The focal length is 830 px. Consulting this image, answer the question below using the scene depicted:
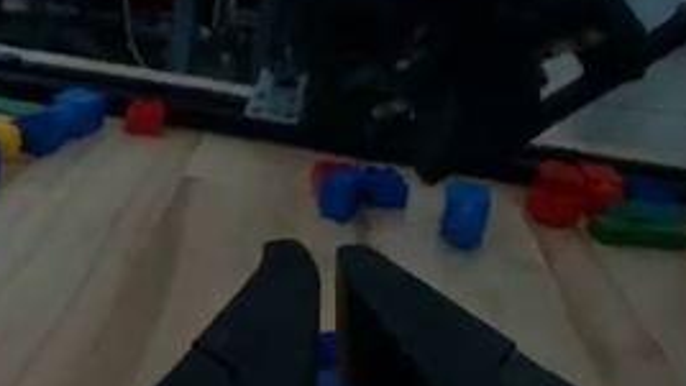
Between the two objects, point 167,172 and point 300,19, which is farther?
point 300,19

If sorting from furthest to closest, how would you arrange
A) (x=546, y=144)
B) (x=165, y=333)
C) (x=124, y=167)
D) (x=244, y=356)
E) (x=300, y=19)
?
1. (x=546, y=144)
2. (x=300, y=19)
3. (x=124, y=167)
4. (x=165, y=333)
5. (x=244, y=356)

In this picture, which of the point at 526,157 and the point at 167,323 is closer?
the point at 167,323

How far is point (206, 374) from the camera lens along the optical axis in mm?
69

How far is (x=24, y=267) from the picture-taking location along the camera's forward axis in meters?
0.479

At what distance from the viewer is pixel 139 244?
0.534m

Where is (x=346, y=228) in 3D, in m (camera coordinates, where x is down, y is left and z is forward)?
(0.026, -0.001, 0.617)

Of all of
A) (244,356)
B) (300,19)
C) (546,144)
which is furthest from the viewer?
(546,144)

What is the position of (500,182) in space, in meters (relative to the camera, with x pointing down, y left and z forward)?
(-0.010, -0.140, 0.772)

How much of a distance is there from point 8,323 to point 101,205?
165 mm

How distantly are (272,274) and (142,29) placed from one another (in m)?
3.471

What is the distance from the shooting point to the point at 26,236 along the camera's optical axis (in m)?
0.513

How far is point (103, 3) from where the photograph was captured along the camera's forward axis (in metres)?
3.373

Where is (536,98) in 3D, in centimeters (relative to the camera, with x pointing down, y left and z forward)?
(-5.3, -10.6, 47.2)

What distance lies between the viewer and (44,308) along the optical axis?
0.443m

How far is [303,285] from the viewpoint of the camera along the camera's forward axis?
91 mm

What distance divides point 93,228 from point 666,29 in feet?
1.673

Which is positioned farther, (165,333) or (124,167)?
(124,167)

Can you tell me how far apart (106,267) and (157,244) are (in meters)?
0.048

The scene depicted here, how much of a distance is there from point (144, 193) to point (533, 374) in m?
0.562

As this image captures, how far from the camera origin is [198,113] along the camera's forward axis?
2.503ft

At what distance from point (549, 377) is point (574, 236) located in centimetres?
63.2

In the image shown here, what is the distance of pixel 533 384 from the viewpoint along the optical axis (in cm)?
7.1
